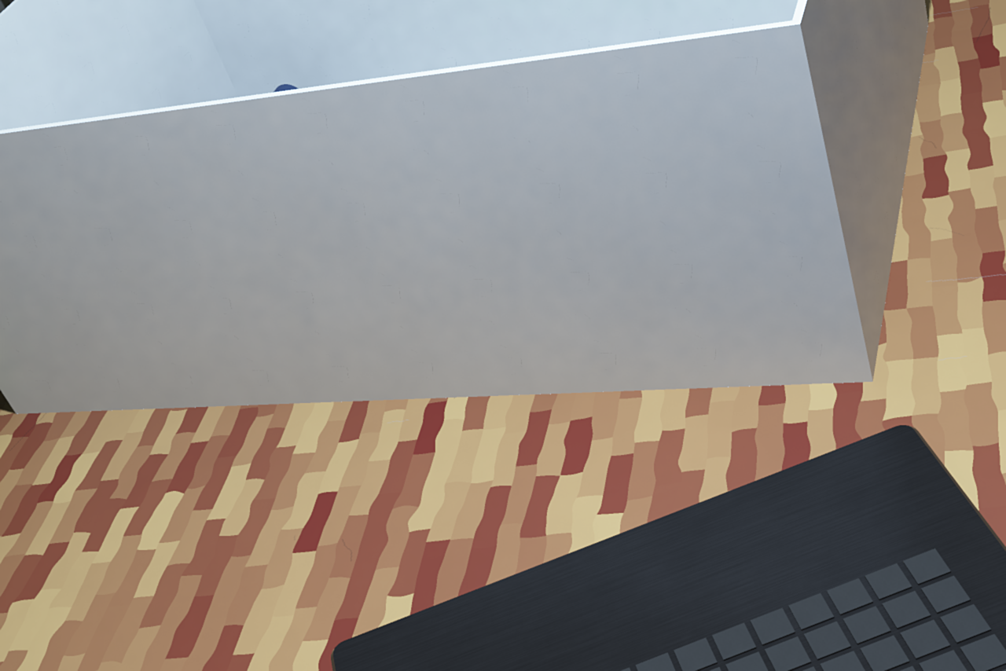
the point at (520, 198) distance from the point at (445, 653) (millimeters): 242
the point at (691, 364) depth (millimeters): 834
range to the point at (301, 243) (millimeters): 860
sensor-to-point at (445, 653) distance (millimeters): 726
the point at (310, 12) observed depth (millimeters): 1237
measured depth of the point at (520, 198) (millimeters): 792
camera-to-point at (16, 542) distance (millimeters): 926
the point at (301, 243)–the point at (174, 136) distance (millimeters): 94
